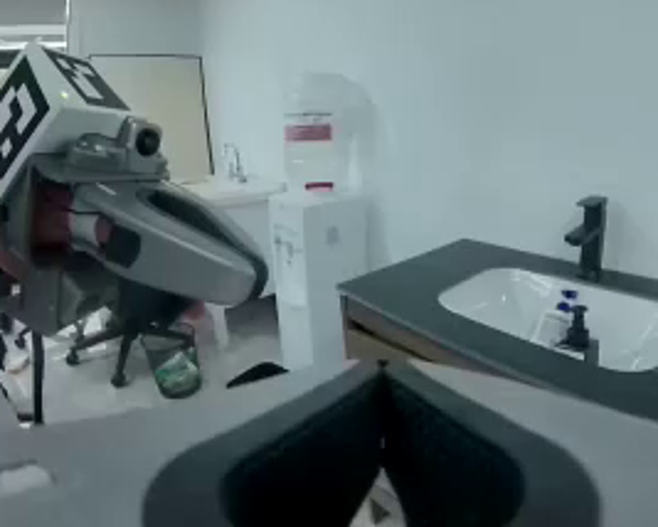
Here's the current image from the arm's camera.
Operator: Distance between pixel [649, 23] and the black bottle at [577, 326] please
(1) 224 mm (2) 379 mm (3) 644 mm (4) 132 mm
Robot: 3
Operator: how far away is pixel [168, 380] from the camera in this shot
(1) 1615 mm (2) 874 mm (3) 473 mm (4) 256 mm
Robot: 1
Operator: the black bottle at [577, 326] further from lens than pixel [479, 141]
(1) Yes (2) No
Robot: 2
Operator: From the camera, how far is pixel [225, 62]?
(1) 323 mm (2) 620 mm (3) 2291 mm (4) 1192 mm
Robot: 3
